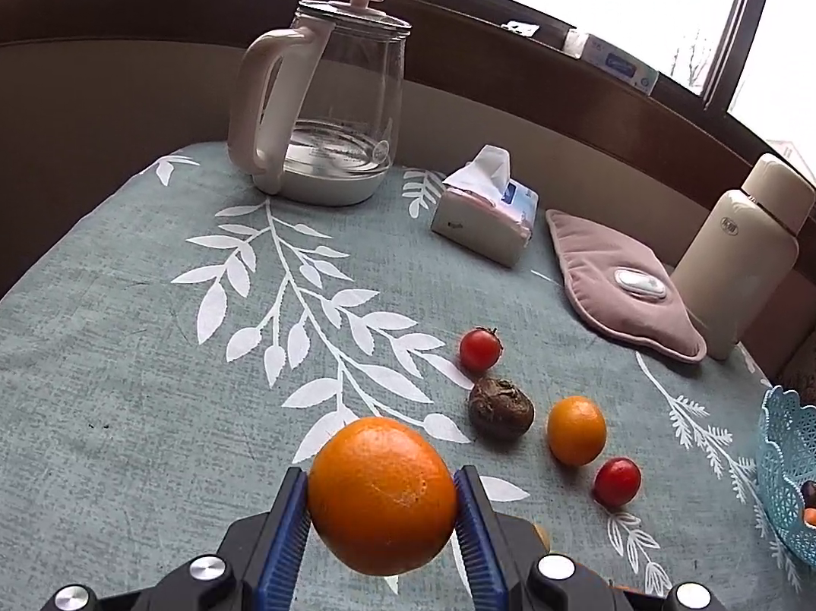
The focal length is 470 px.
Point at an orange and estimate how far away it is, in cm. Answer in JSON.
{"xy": [379, 494], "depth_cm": 10.4}
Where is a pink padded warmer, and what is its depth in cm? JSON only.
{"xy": [590, 250], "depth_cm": 46.7}
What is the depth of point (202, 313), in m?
0.27
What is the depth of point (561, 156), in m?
0.60
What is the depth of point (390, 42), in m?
0.36
